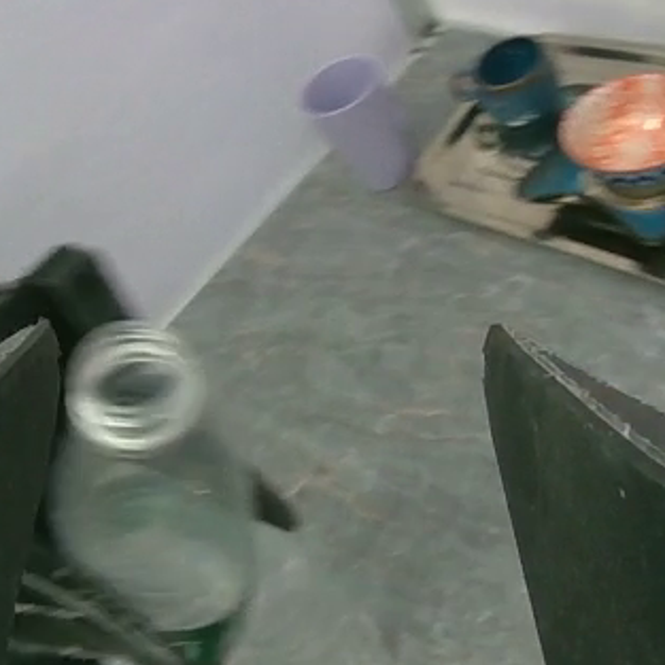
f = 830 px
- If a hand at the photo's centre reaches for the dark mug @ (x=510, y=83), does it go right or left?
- right
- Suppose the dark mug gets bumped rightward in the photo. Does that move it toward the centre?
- no
